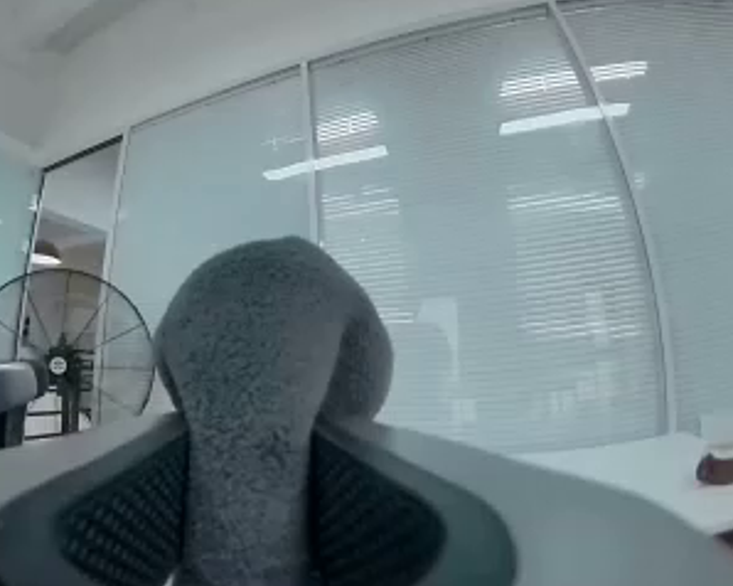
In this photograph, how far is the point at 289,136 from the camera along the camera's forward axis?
4.376 feet

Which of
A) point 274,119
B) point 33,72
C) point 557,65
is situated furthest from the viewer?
point 33,72

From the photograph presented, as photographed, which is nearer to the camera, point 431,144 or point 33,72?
point 431,144

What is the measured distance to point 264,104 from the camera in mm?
1379

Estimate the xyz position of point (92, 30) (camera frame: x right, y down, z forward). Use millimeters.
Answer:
(-1886, -1902, 1759)

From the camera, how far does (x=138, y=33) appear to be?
1661 mm

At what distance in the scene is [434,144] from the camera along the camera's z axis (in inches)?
48.61

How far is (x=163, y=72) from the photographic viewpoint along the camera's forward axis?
1544mm

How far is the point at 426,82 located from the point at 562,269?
787 mm

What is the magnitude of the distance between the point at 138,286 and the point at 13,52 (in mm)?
2119

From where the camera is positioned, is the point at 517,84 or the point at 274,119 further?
the point at 274,119

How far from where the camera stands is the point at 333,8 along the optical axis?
1360 mm

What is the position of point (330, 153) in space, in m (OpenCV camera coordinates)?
(-0.115, -0.506, 1.298)

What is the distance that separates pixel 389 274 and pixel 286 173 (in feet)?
1.774

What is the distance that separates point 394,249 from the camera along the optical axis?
1.221m

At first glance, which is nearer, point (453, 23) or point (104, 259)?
point (453, 23)

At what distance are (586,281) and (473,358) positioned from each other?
0.393 meters

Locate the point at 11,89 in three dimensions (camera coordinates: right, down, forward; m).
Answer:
(-2.277, -1.316, 1.460)

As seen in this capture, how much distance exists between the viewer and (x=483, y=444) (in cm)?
110.1

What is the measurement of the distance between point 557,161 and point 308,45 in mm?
1070

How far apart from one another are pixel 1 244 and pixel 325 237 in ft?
6.572

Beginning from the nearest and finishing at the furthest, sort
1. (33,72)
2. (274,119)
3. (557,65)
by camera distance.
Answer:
(557,65)
(274,119)
(33,72)

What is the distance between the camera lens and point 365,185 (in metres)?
1.261
